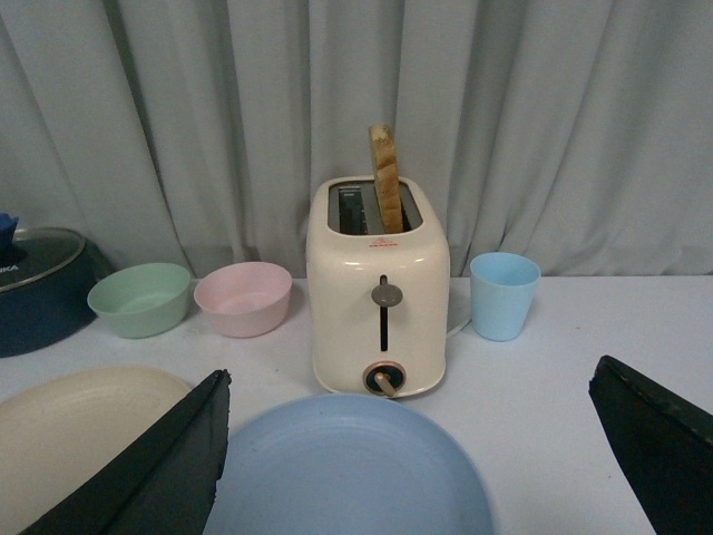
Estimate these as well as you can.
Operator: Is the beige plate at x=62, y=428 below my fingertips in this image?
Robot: Yes
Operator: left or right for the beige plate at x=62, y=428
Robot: Left
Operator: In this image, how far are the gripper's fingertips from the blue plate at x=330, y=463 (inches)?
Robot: Approximately 11.9 inches
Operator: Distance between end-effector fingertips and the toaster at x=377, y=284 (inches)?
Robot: Approximately 10.3 inches
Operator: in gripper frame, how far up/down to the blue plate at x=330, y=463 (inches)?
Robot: Down: 9.9 inches
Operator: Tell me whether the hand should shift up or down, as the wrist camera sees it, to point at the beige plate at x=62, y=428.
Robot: Down
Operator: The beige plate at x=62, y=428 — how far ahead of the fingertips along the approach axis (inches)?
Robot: Approximately 7.9 inches
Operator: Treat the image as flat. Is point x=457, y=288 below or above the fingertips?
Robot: Above
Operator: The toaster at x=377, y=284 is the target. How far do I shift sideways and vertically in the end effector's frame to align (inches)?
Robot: Right: 0.3 inches / down: 4.7 inches
